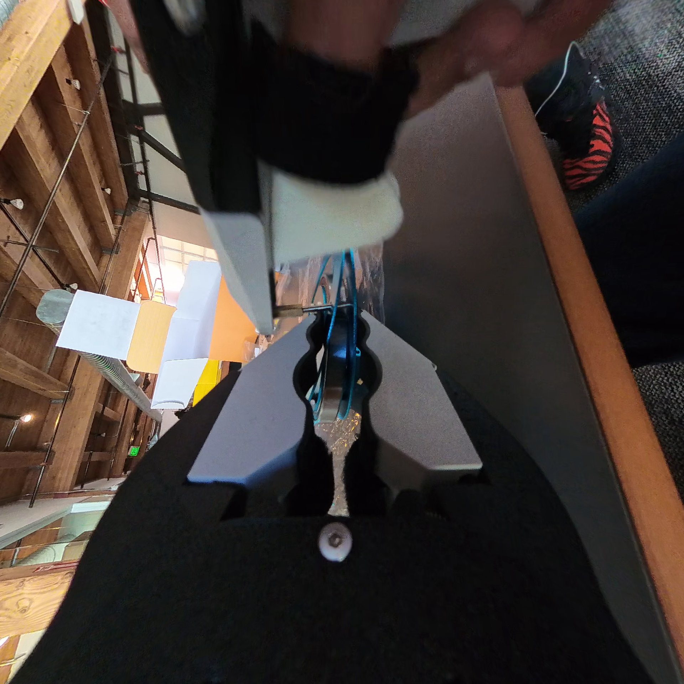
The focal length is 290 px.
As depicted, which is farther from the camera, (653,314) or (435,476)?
(653,314)

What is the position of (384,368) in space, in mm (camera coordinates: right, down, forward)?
(14, 9, 97)

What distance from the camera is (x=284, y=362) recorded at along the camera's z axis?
0.099 metres

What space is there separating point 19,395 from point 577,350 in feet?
23.006

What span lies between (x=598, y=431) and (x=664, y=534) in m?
0.026

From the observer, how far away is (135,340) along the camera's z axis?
1258mm

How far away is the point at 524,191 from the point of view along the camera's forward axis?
0.349 ft

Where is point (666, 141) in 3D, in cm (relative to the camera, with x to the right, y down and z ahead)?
(72.4, -44.8, 64.1)

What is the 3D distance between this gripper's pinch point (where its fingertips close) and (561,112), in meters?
0.857

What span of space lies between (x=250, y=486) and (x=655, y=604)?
0.093 metres

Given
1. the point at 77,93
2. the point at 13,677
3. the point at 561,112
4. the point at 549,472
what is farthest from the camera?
the point at 77,93

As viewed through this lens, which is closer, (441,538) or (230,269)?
(441,538)

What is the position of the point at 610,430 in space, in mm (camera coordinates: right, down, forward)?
(71, 23, 76)

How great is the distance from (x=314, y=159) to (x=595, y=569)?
0.124 metres

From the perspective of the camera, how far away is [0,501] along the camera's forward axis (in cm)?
425.3

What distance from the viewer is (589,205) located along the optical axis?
0.258 metres

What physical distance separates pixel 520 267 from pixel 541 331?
0.084 ft

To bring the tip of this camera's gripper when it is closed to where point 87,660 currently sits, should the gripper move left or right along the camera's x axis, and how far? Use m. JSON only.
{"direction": "left", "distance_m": 0.034}

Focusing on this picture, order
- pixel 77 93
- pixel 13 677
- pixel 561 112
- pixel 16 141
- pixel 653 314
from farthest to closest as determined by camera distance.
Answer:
pixel 77 93
pixel 16 141
pixel 561 112
pixel 653 314
pixel 13 677

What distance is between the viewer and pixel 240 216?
0.077m

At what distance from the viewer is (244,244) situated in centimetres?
8.4

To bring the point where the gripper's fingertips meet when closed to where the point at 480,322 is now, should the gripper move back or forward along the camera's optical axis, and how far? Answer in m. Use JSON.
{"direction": "back", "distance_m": 0.037}

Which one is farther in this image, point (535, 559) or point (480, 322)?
point (480, 322)

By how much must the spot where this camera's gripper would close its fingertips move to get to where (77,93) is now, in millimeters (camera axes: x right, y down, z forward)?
(-4266, -3987, 4469)

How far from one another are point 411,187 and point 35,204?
6472 mm

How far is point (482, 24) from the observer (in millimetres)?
71

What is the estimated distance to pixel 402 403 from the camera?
83mm
